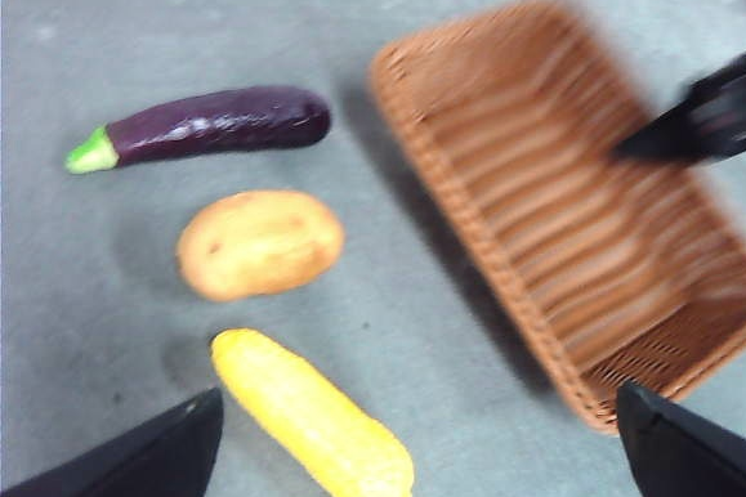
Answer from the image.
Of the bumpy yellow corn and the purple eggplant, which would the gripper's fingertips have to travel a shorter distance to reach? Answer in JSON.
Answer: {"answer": "bumpy yellow corn"}
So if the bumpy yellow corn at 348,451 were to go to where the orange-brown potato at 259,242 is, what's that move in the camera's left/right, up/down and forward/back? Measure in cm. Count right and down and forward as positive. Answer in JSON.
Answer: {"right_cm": -5.2, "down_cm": -10.8, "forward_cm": 2.4}
